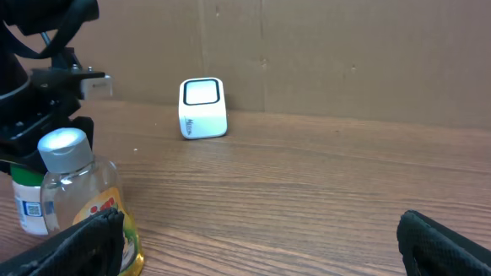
Straight-line range from the fingertips to the barcode near column 18, row 199: 29.9 centimeters.
